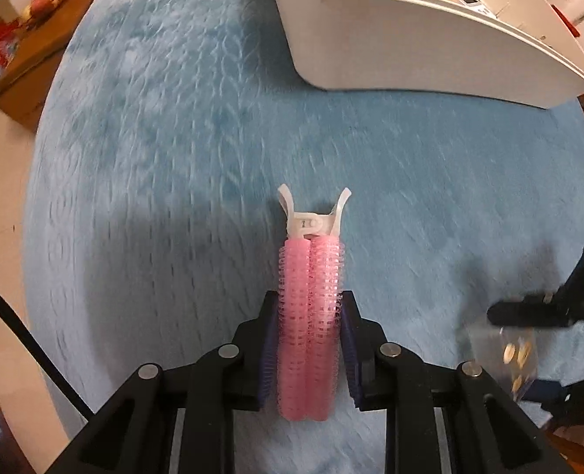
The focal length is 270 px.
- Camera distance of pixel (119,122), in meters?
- The depth of pixel (119,122) is 0.125 m.
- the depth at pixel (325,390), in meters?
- Pixel (325,390) appears at a camera distance of 0.096 m.
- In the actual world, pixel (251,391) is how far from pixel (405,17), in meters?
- The distance of pixel (251,391) from pixel (405,17) is about 0.161 m.
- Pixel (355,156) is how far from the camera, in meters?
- The range from the camera to pixel (355,156) is 0.132 m.
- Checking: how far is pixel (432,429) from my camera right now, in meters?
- Pixel (432,429) sits 0.043 m from the camera.
